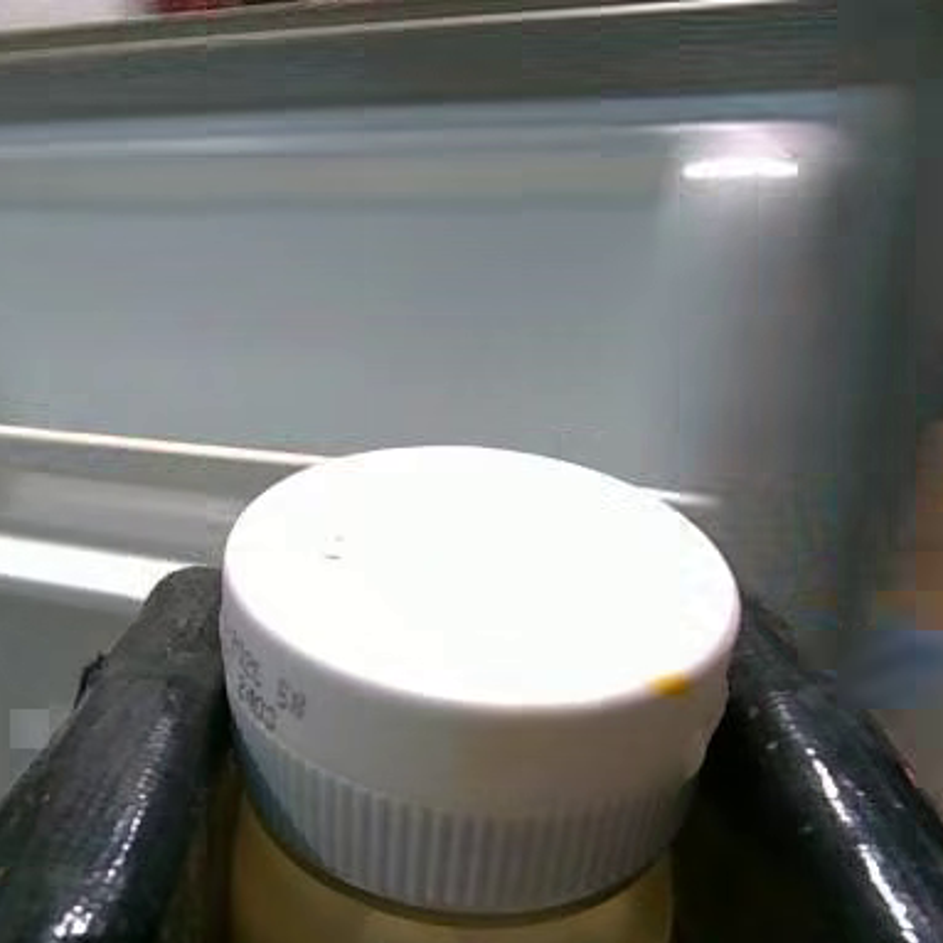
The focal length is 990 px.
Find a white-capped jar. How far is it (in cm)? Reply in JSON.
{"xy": [476, 638], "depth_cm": 6.2}
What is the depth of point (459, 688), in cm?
5.8
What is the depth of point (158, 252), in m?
0.326
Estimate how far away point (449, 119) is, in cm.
27.6
